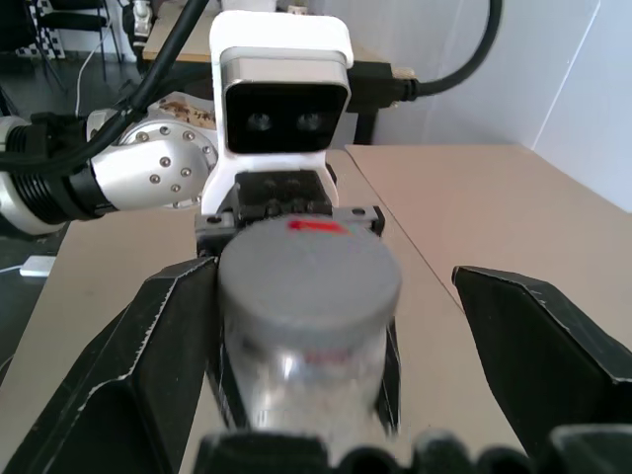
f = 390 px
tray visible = 0.
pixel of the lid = (308, 276)
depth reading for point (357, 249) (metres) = 0.106
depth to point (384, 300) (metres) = 0.091
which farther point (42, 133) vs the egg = Can't see any egg.
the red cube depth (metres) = Not visible.
